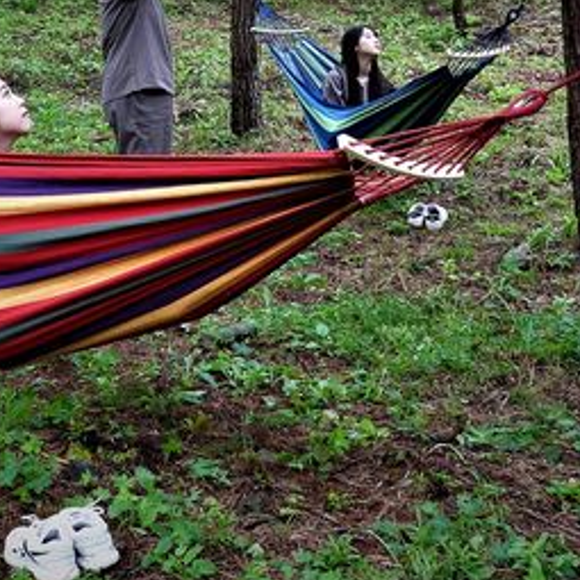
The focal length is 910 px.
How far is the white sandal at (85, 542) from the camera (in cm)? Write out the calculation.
Endpoints: (71, 507), (109, 568)
Real size ≈ 17.1 cm
Size in the image = √((109 − 71)² + (568 − 507)²) = 72 px
Depth = focal length × real size ÷ size in the image = 910 × 17.1 ÷ 72 = 216.1 cm
